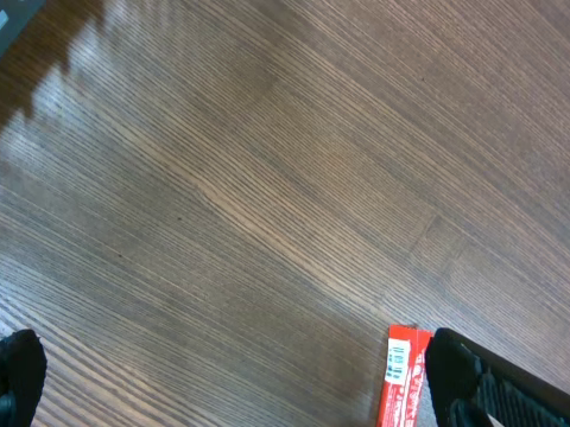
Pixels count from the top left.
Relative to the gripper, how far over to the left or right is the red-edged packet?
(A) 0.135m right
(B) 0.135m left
A
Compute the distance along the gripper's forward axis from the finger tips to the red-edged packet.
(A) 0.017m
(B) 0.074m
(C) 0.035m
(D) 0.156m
D
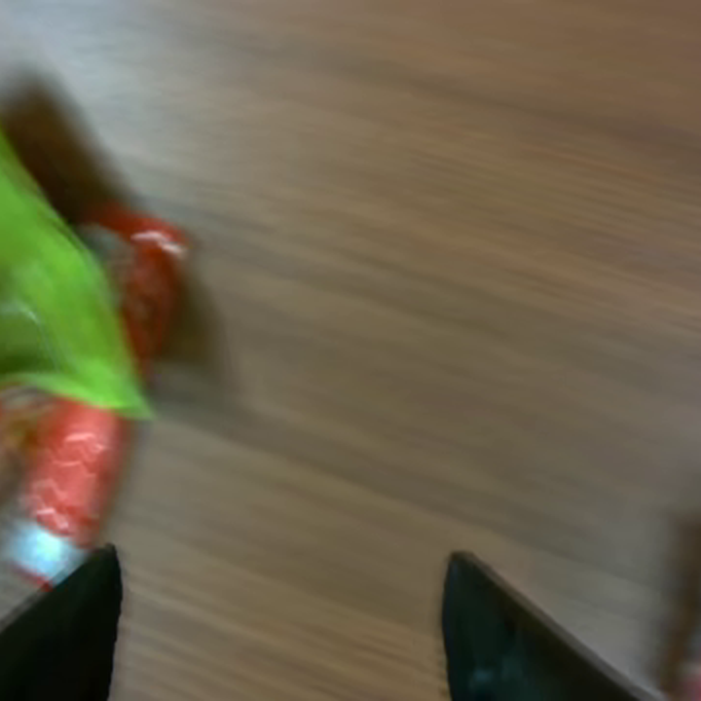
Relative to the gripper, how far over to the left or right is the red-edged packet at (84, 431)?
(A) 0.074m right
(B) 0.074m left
B
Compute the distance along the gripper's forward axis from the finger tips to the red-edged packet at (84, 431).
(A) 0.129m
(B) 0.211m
A
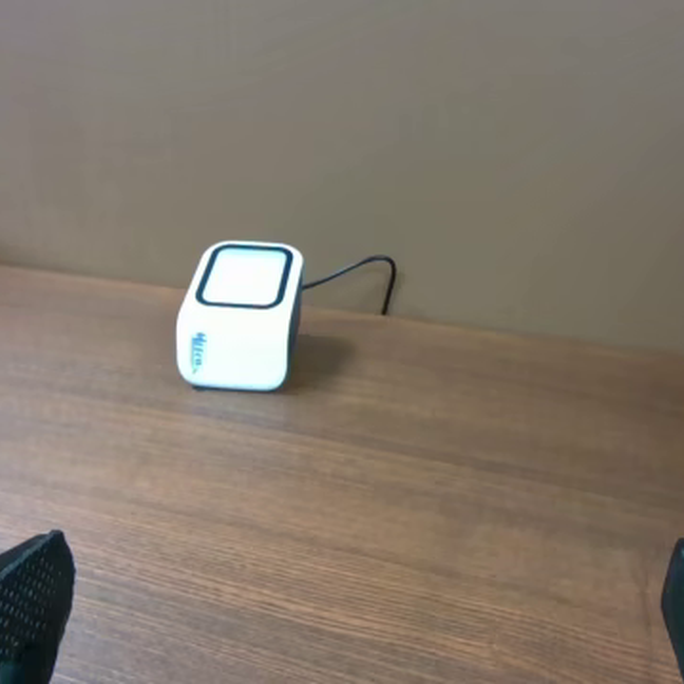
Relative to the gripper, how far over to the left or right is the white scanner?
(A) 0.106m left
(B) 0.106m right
A
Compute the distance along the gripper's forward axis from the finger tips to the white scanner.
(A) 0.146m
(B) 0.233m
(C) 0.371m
C
